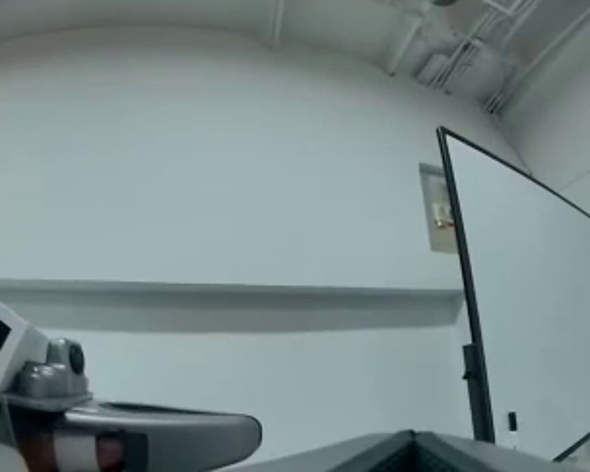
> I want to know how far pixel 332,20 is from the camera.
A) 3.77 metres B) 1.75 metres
B) 1.75 metres
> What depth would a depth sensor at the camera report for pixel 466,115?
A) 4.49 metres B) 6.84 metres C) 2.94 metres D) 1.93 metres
D) 1.93 metres
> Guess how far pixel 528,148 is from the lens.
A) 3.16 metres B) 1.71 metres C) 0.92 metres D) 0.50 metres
B) 1.71 metres
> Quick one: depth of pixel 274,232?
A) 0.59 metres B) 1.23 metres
B) 1.23 metres
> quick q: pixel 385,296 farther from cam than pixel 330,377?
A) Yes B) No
A) Yes
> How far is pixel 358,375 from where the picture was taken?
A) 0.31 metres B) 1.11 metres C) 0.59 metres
B) 1.11 metres
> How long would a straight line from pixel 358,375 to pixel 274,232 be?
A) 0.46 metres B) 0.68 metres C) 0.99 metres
B) 0.68 metres
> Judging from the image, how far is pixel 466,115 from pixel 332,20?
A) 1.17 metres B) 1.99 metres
A) 1.17 metres
